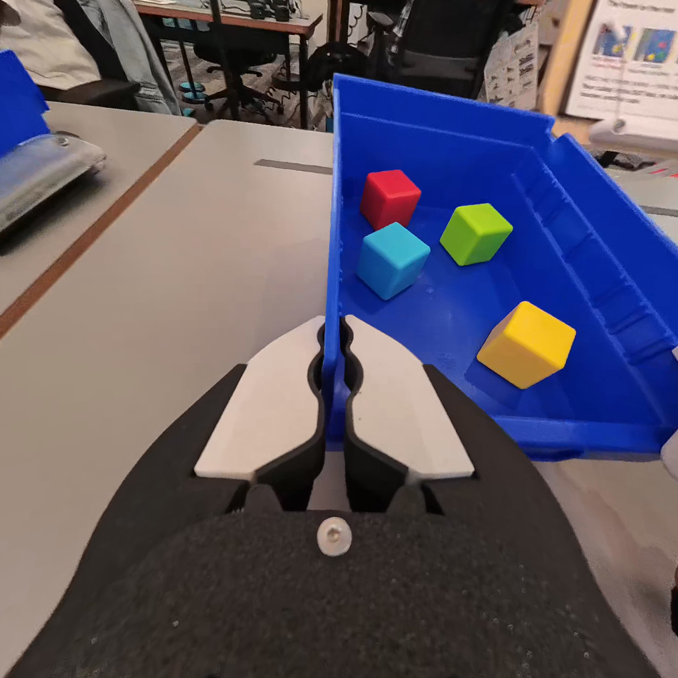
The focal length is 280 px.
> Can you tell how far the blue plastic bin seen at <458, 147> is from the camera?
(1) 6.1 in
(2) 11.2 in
2
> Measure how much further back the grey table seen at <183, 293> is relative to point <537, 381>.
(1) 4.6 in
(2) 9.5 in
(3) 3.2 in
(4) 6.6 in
3
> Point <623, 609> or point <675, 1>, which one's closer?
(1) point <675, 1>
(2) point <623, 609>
2
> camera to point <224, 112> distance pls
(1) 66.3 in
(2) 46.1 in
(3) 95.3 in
3
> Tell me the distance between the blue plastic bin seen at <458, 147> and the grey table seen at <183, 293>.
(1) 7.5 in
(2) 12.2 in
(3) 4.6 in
2
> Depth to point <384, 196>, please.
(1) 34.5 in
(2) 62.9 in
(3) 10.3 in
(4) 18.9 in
3
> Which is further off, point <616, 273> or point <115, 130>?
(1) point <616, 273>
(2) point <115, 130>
2
